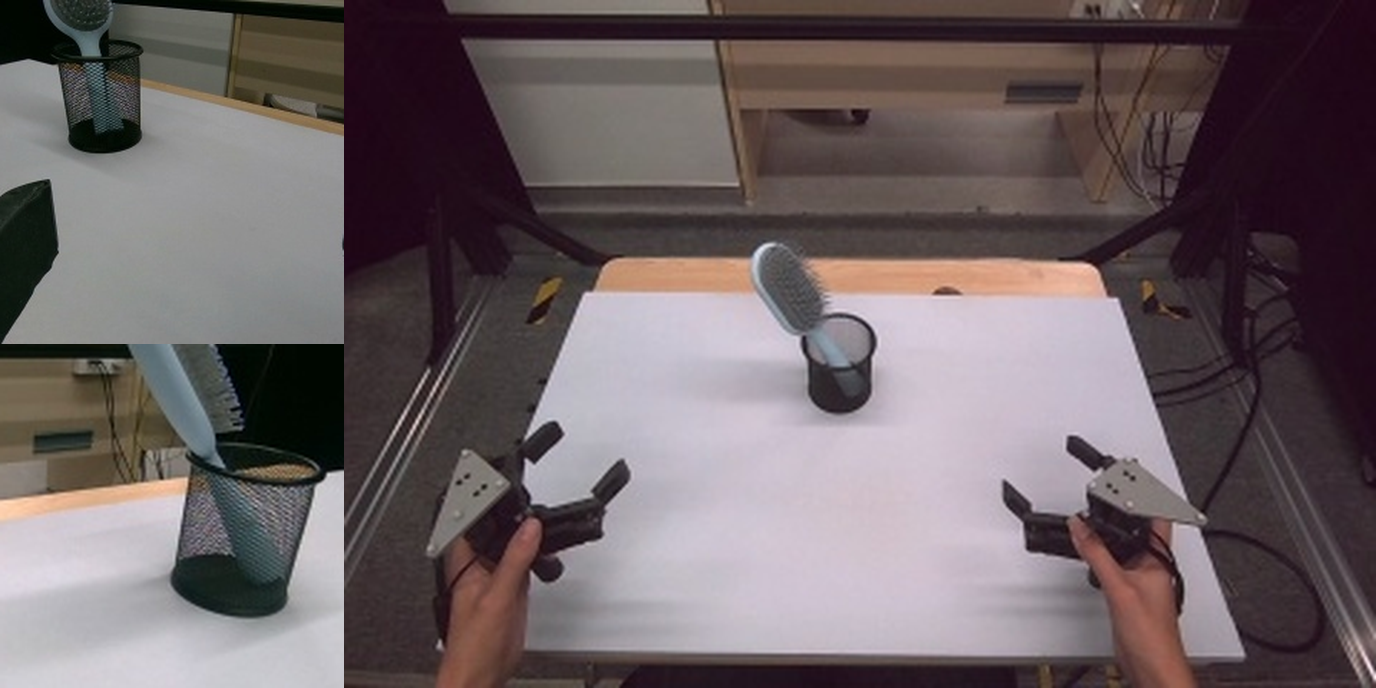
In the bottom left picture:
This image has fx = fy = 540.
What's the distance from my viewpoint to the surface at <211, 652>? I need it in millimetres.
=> Looks like 333 millimetres.
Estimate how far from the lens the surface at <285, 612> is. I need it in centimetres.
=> The depth is 39.3 centimetres.
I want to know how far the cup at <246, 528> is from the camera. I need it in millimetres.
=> That's 356 millimetres.
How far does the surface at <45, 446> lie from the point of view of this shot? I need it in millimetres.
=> I'd estimate 1636 millimetres.
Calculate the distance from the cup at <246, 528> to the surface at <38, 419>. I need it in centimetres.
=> They're about 134.0 centimetres apart.
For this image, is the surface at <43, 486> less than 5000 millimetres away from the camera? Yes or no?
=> Yes.
